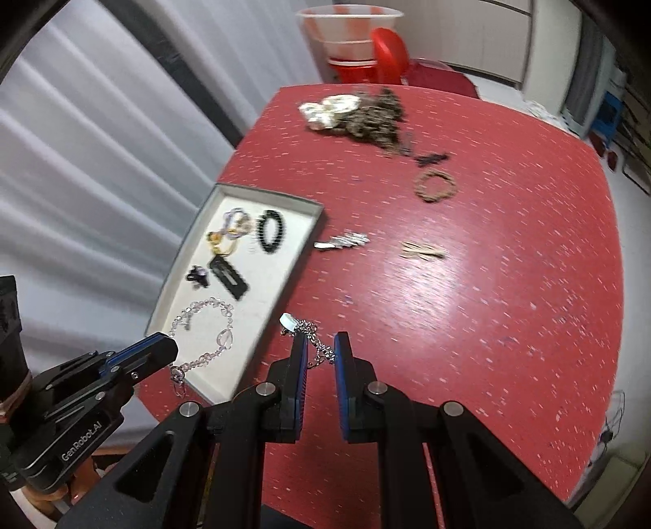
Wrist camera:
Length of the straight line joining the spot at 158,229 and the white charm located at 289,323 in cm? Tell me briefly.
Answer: The distance is about 51.6 cm.
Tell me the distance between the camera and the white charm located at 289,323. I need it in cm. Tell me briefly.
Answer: It's roughly 13.8 cm from the lens.
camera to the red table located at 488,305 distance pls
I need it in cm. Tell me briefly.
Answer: 23.9 cm.
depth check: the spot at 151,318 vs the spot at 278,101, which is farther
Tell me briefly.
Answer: The spot at 278,101 lies farther out.
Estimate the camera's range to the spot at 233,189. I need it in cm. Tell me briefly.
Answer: About 37.4 cm from the camera.
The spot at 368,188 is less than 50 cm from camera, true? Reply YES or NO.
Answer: YES
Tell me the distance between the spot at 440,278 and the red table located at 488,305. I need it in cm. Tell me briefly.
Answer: Approximately 6.9 cm.
